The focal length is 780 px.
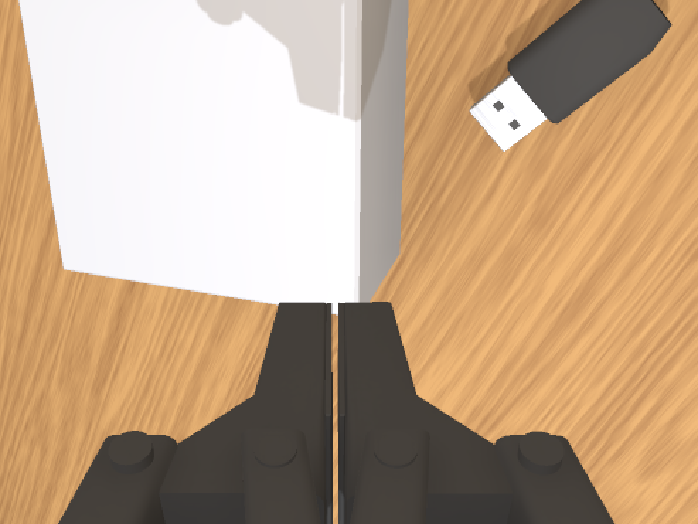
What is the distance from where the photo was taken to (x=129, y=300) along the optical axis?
0.754 ft

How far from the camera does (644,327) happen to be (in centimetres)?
18.4

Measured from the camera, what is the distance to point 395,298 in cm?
20.1

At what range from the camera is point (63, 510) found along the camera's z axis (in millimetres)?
281

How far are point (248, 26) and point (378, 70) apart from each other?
0.088 feet

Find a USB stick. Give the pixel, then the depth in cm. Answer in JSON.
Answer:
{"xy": [572, 60], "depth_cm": 15.7}

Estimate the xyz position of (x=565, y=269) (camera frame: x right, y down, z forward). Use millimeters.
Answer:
(51, 2, 184)

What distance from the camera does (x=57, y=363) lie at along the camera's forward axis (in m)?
0.251

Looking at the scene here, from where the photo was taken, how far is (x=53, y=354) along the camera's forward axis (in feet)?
0.819

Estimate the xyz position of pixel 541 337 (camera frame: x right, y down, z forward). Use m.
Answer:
(0.047, 0.019, 0.193)

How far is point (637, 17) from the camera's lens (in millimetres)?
150

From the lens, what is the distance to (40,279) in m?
0.238
